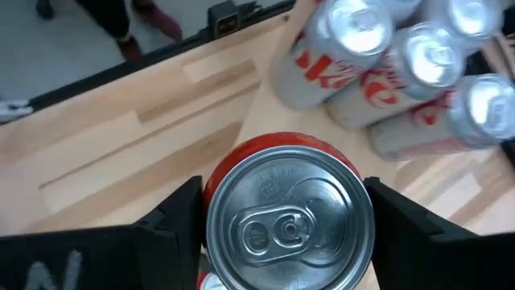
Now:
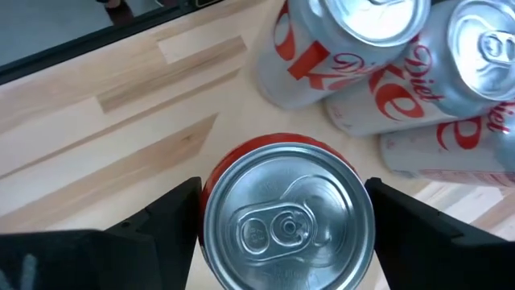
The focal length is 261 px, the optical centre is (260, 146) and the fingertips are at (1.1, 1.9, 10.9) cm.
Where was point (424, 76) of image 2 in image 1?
[394, 73]
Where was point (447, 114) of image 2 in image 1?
[414, 99]
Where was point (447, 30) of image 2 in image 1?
[404, 46]
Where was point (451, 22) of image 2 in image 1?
[406, 41]
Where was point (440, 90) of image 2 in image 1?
[406, 83]
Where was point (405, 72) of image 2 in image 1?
[381, 72]
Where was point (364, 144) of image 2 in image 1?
[359, 134]
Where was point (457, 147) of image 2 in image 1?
[424, 125]
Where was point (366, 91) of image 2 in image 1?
[358, 88]
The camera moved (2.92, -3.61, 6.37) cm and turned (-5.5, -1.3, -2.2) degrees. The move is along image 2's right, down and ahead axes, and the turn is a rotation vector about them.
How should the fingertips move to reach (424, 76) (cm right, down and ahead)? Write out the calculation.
Match in image 1: (394, 73)
Lens distortion: small
Corrected for the turn = (394, 73) rotated by (5.5, 1.3, 2.2) degrees = (409, 50)
Shift in y = 50 - 76 = -26 px
Pixels from centre = 50 - 146 = -96 px
Depth = (focal length * move down - pixels from centre * move ahead) / shift = (261 * (-3.61) - (-96) * 6.37) / (-26) = (-942.21 - (-611.52)) / (-26) = -330.69 / (-26) = 12.7 cm
Right of the camera ≈ 8.1 cm
Down from the camera ≈ -3.5 cm
From the fingertips = (right, down, depth) - fingertips = (8.1, -3.5, 12.7) - (1.1, 1.9, 10.9) = (7.0, -5.4, 1.8) cm
Between the fingers? no
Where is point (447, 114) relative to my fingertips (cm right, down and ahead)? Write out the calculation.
Match in image 1: (414, 99)
Lens distortion: small
Corrected for the turn = (414, 99) rotated by (5.5, 1.3, 2.2) degrees = (428, 78)
Shift in y = 78 - 114 = -36 px
Pixels from centre = 78 - 146 = -68 px
Depth = (focal length * move down - pixels from centre * move ahead) / shift = (261 * (-3.61) - (-68) * 6.37) / (-36) = (-942.21 - (-433.16)) / (-36) = -509.05 / (-36) = 14.1 cm
Right of the camera ≈ 10.3 cm
Down from the camera ≈ -1.7 cm
From the fingertips = (right, down, depth) - fingertips = (10.3, -1.7, 14.1) - (1.1, 1.9, 10.9) = (9.2, -3.6, 3.2) cm
Between the fingers? no
